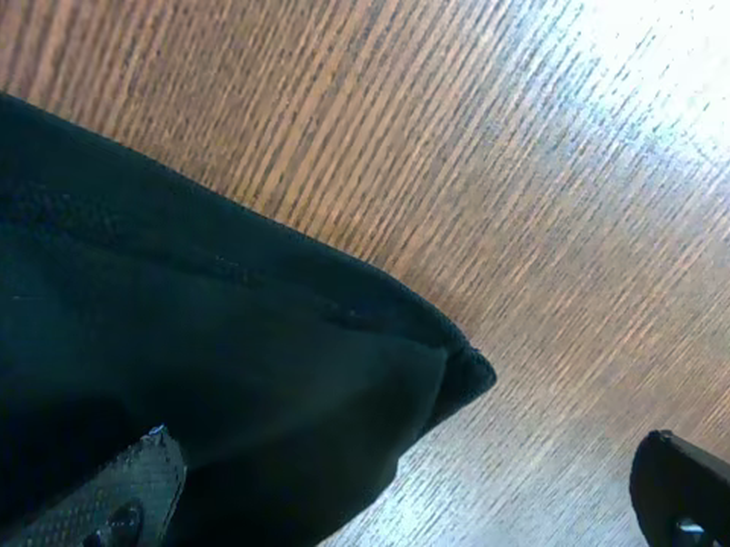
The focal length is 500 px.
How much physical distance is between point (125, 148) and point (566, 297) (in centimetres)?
10.7

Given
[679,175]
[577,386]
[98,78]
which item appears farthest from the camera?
[577,386]

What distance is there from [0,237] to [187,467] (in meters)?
0.07

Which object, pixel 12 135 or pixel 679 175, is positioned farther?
pixel 679 175

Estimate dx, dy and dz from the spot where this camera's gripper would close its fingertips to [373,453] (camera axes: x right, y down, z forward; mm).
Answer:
(-5, 14, 40)

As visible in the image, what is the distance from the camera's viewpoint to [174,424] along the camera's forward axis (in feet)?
0.41

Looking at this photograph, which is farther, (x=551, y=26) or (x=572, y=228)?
(x=572, y=228)

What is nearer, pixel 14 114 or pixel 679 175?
pixel 14 114

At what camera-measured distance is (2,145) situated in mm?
94

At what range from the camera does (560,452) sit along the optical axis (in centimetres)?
15.3

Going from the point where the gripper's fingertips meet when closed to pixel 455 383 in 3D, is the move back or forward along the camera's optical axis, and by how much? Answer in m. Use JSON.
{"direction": "forward", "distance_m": 0.033}

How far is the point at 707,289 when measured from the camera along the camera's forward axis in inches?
5.19

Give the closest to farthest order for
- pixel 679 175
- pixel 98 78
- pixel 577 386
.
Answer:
pixel 98 78 → pixel 679 175 → pixel 577 386

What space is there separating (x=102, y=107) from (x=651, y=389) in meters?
0.16

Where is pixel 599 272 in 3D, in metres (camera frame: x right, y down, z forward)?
(0.062, 0.000, 0.124)

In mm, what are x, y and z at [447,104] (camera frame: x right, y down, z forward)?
(17, -35, 101)

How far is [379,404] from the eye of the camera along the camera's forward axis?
0.13 m

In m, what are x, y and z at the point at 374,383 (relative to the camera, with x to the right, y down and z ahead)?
(0.003, 0.028, 0.125)

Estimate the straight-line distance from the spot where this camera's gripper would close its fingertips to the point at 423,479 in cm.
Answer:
6.2

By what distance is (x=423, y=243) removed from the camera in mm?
114

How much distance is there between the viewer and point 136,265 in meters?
0.11

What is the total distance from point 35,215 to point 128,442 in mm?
59

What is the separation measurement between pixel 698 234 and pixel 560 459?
0.266 feet

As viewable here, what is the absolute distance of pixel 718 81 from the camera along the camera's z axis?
10.5 cm

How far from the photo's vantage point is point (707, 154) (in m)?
0.11

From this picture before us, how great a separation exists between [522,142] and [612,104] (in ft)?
0.07

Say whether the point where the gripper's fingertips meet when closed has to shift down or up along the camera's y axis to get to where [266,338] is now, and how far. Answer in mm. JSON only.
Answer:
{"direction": "up", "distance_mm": 20}
